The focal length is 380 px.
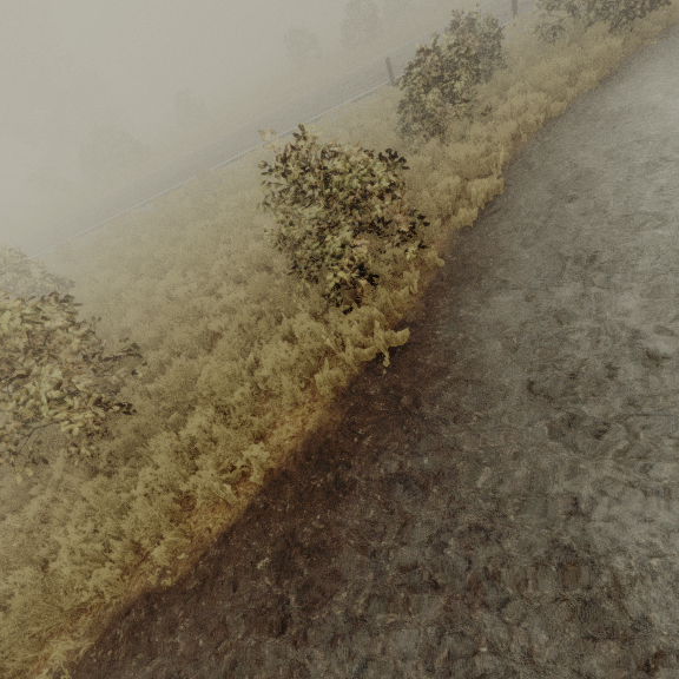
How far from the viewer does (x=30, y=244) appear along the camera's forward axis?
20.5 m

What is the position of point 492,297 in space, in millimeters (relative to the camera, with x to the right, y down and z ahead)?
(2141, -598, 5353)

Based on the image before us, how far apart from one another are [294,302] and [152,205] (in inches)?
556

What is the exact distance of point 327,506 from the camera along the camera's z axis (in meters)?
4.09

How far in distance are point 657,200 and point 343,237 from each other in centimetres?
462

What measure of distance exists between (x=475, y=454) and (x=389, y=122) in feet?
35.0

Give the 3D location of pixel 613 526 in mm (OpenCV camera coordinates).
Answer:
(2214, 1507, 3155)

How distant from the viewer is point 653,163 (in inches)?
243

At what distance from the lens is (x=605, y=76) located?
8.89 m

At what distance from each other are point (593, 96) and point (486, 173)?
3459mm

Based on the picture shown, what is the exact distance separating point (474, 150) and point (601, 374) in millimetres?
5215

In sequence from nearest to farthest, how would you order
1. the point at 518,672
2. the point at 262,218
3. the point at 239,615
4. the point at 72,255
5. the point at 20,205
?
the point at 518,672 < the point at 239,615 < the point at 262,218 < the point at 72,255 < the point at 20,205

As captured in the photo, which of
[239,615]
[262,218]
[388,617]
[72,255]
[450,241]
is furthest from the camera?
[72,255]

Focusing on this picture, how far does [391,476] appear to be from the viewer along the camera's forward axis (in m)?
4.07

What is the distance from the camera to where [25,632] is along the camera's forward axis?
4154 mm

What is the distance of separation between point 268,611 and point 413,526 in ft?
5.17

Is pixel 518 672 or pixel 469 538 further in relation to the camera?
pixel 469 538

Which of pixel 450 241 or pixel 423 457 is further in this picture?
pixel 450 241

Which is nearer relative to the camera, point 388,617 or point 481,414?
point 388,617

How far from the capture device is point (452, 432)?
13.7 feet

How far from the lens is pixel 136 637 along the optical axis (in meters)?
3.86

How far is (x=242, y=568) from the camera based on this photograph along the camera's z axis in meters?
3.95

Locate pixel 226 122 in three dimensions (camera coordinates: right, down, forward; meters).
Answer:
(-7.60, -14.66, 24.80)
